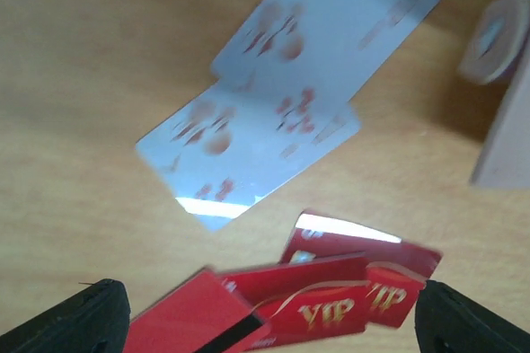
(1) Is it wrong to say that the red VIP card near (198, 326) sits left of the red credit card near (313, 300) from the camera's point of view?
Solution: no
(2) Which direction should a lid resting on the red VIP card near (198, 326) be shifted in the image to cover the red credit card near (313, 300) instead, left or right?
Solution: right
